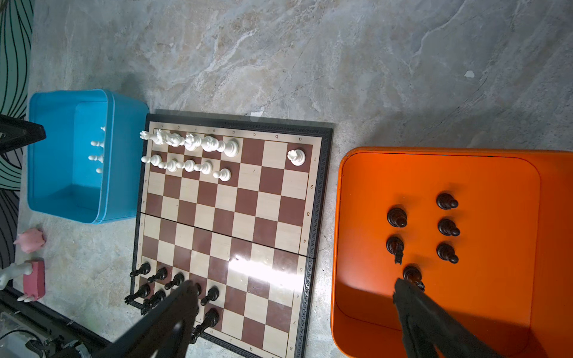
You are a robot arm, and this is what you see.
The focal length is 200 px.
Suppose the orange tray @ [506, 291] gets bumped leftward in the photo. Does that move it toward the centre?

yes

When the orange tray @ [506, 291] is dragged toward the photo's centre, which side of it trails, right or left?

right

